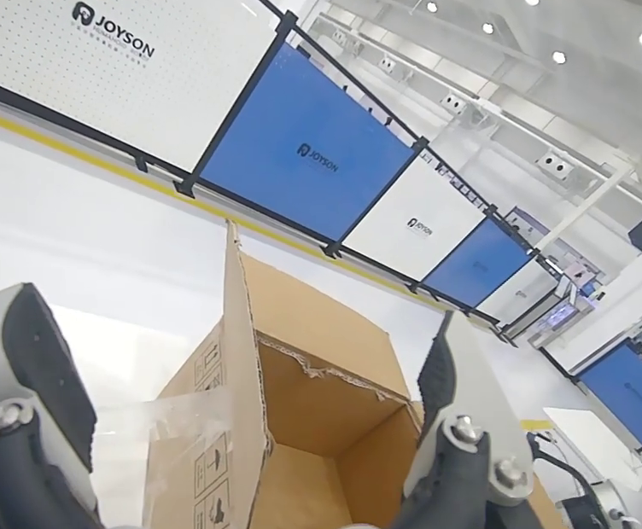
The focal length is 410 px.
Next, the distance between pixel [616, 337] and pixel [350, 412]. I need it in feet.
23.2
Is pixel [253, 217] nearer to the camera than pixel [388, 502], or the other way round?
pixel [388, 502]
Please tell me the depth of pixel [66, 148] as seen from the camera. I need it in feet.
6.4
